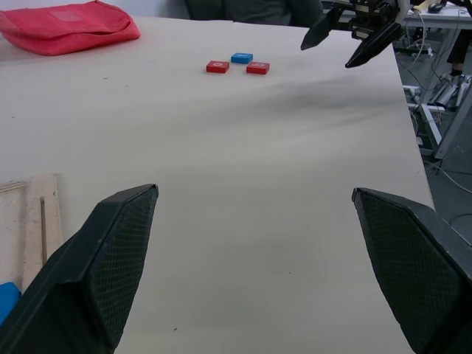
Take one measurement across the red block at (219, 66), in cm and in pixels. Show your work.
True size ~ 3.4 cm
Opposite edges: (206, 66), (228, 67)
Apparent size = sqrt((228 - 206)**2 + (67 - 66)**2) = 22 px
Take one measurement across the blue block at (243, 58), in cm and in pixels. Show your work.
True size ~ 3.6 cm
Opposite edges: (231, 58), (252, 58)
Apparent size = 252 - 231 = 21 px
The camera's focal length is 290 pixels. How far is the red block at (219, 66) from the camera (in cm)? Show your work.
Distance from the camera = focal length * true size / apparent size = 290 * 3.4 / 22 = 44.8 cm
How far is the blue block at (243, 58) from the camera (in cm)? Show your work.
Distance from the camera = focal length * true size / apparent size = 290 * 3.6 / 21 = 49.7 cm
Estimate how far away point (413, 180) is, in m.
0.25
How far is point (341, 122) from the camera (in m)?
0.33
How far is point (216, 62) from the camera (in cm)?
45.2
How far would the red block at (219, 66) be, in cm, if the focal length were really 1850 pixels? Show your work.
Distance from the camera = focal length * true size / apparent size = 1850 * 3.4 / 22 = 285.9 cm
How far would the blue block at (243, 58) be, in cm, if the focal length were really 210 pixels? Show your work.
Distance from the camera = focal length * true size / apparent size = 210 * 3.6 / 21 = 36.0 cm
